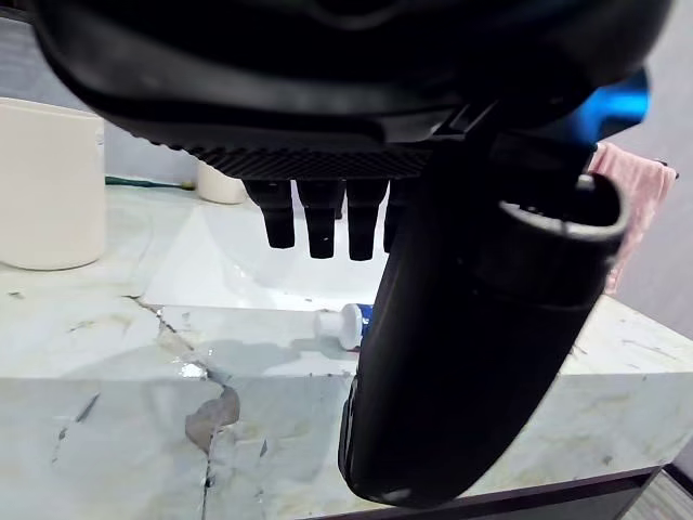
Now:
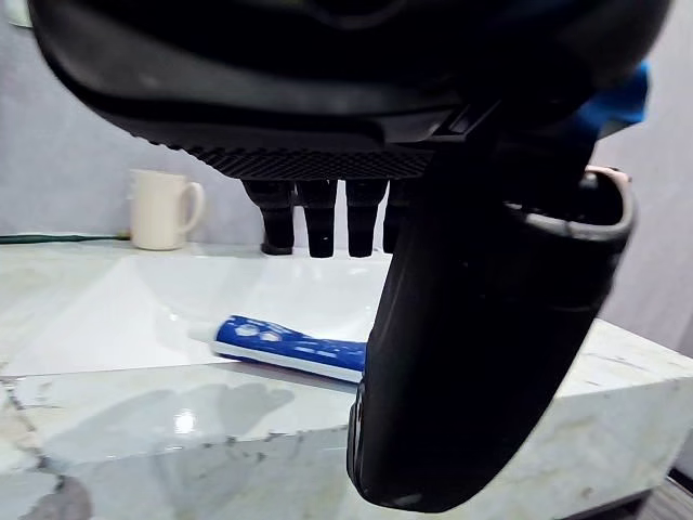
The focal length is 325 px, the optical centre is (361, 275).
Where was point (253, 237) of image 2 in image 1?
hidden
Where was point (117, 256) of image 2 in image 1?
[187, 205]
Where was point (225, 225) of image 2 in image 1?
hidden
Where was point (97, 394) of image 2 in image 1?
[231, 326]
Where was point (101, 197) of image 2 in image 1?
hidden
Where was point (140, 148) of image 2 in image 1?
hidden
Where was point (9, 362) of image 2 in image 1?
[145, 292]
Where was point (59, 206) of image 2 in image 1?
[130, 152]
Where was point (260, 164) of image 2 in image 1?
on the gripper
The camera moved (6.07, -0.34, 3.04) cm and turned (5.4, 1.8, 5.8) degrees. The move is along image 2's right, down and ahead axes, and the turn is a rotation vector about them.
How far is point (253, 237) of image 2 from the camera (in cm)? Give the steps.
In image 1: hidden, so can't triangulate
Estimated depth: about 61.8 cm
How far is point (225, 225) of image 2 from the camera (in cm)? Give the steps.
In image 1: hidden, so can't triangulate
Estimated depth: about 59.5 cm
